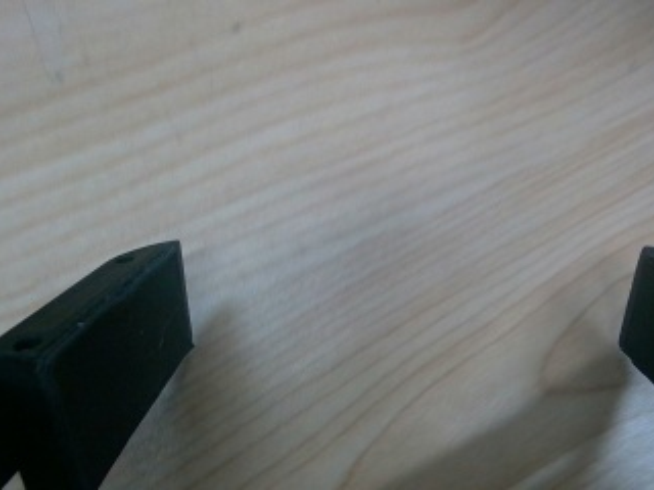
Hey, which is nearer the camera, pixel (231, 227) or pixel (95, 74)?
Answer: Pixel (231, 227)
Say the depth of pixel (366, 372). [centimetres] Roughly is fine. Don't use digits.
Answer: Ten centimetres
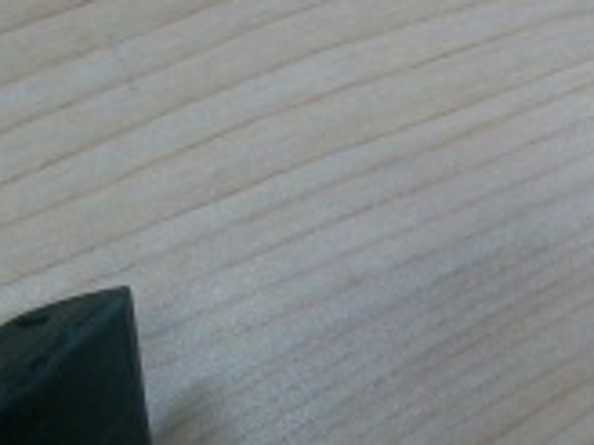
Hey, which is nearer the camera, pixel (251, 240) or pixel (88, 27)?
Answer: Pixel (251, 240)
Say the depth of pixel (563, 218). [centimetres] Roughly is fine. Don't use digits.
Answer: Eleven centimetres
